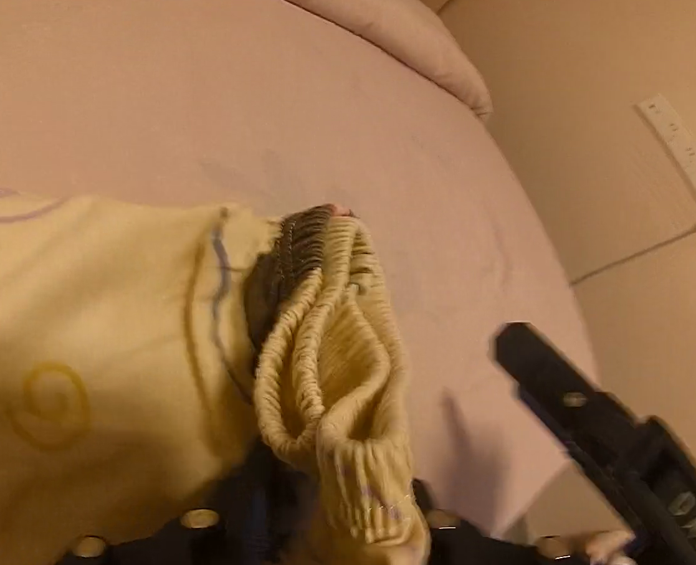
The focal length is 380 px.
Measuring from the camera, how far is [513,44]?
3.372 ft

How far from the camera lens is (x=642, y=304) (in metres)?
0.76

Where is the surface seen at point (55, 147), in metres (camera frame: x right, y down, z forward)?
(-0.135, -0.072, 0.136)

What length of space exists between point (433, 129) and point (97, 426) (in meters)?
0.50

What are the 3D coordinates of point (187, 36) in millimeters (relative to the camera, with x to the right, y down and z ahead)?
(-125, -210, 250)

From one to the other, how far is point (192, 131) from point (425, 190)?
22.4cm

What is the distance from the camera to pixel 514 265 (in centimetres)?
42.9

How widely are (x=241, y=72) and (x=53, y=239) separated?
211 millimetres

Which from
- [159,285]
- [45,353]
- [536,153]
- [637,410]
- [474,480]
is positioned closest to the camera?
[45,353]

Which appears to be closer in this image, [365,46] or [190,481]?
[190,481]

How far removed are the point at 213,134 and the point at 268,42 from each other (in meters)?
0.19

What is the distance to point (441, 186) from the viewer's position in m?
0.39

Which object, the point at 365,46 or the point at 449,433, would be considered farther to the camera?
the point at 365,46

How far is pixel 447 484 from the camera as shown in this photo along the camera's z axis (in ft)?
0.64

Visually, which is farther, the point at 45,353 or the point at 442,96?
the point at 442,96

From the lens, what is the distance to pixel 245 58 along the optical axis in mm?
279

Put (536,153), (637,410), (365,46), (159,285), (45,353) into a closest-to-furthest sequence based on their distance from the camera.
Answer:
(45,353) < (159,285) < (365,46) < (637,410) < (536,153)

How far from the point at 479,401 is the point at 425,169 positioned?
238 mm

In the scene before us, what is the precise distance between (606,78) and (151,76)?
3.846 feet

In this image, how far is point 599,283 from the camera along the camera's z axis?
843 mm

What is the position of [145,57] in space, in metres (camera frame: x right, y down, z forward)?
(-0.133, -0.162, 0.206)

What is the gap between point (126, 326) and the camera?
0.12m

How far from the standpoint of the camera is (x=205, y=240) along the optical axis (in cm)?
15.4
